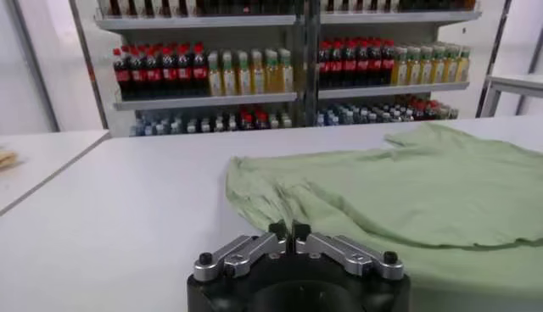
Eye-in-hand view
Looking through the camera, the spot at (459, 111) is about 168.0 cm away.
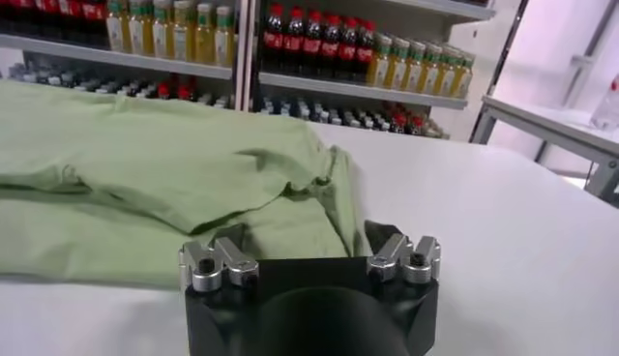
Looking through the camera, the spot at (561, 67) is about 203.3 cm away.
